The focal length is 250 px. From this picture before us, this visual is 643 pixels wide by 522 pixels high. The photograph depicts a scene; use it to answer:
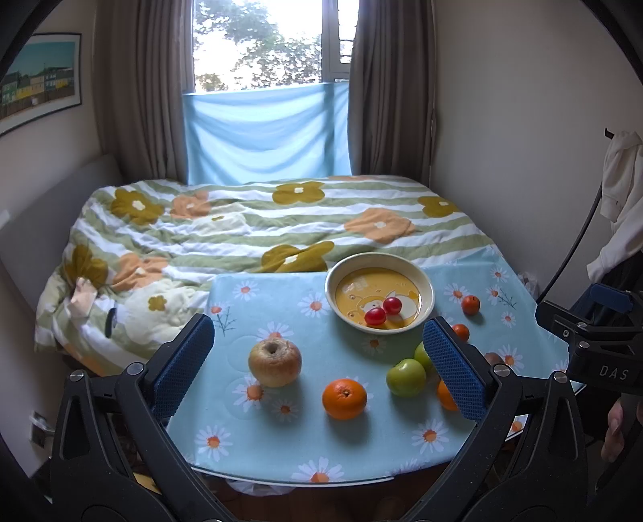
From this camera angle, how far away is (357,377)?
1.053ft

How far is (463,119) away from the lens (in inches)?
41.88

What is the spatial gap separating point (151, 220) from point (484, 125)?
1.705 metres

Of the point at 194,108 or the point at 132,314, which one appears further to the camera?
the point at 194,108

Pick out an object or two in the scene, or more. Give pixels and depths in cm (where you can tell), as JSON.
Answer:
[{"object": "flowered striped quilt", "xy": [240, 225], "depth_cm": 101.3}, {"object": "table", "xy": [281, 461]}, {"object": "pale wrinkled apple", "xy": [275, 363], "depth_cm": 28.1}]

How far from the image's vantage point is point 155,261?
2.728 ft

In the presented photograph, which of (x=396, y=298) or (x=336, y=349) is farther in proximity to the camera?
(x=396, y=298)

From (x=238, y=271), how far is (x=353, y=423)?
0.645 metres

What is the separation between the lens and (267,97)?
4.445ft

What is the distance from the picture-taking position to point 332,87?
137.4cm

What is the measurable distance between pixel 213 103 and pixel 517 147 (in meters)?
1.705

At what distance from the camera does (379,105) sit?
1327 mm

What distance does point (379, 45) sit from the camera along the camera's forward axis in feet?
3.556

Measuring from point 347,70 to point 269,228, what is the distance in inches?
47.08

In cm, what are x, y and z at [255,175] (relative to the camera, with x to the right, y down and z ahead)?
(-44.1, -47.8, 160.4)

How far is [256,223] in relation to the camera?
102.9 centimetres

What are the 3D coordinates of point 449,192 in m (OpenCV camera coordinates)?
(0.793, -0.321, 1.344)

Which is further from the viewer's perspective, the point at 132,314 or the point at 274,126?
the point at 274,126
